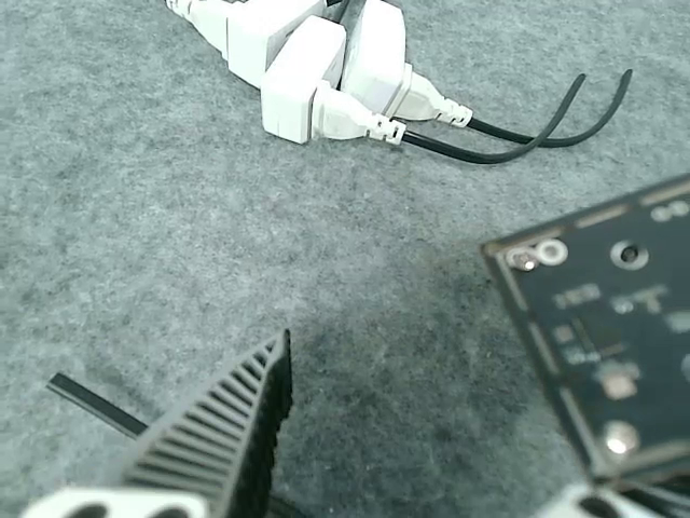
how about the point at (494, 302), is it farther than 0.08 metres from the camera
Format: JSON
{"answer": true}
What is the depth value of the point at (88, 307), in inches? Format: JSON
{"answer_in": 5.5}
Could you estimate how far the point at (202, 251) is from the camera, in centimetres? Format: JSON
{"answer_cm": 14.8}
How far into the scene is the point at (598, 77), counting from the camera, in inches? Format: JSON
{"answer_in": 7.4}
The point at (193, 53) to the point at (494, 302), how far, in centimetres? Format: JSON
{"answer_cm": 13.0}
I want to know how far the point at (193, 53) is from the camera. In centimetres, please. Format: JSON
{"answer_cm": 16.6}
